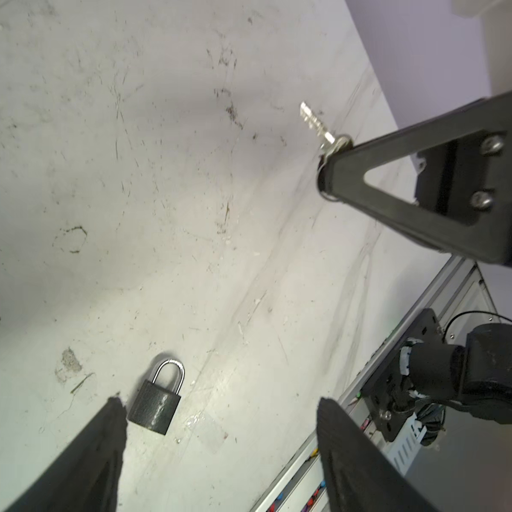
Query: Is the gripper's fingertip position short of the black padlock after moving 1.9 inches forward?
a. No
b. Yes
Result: b. Yes
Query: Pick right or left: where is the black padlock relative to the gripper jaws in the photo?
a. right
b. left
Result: b. left
